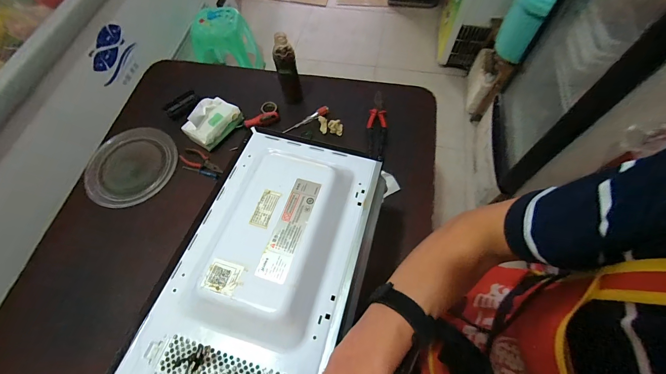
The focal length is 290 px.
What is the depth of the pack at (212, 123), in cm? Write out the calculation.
Edge pixels: (230, 103), (192, 141)
True size across the view ≈ 15.2 cm
Apparent size = √((230 - 192)² + (141 - 103)²) = 54 px
Depth = focal length × true size / apparent size = 290 × 15.2 / 54 = 81.6 cm
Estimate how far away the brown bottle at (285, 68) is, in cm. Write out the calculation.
Edge pixels: (278, 32), (293, 104)
True size across the view ≈ 20.7 cm
Apparent size = √((293 - 278)² + (104 - 32)²) = 74 px
Depth = focal length × true size / apparent size = 290 × 20.7 / 74 = 81.1 cm
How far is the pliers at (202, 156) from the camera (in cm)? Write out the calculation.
Edge pixels: (180, 159), (222, 170)
True size across the view ≈ 11.9 cm
Apparent size = √((222 - 180)² + (170 - 159)²) = 43 px
Depth = focal length × true size / apparent size = 290 × 11.9 / 43 = 80.3 cm
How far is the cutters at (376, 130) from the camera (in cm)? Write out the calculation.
Edge pixels: (378, 91), (378, 159)
True size across the view ≈ 20.1 cm
Apparent size = 159 - 91 = 68 px
Depth = focal length × true size / apparent size = 290 × 20.1 / 68 = 85.7 cm
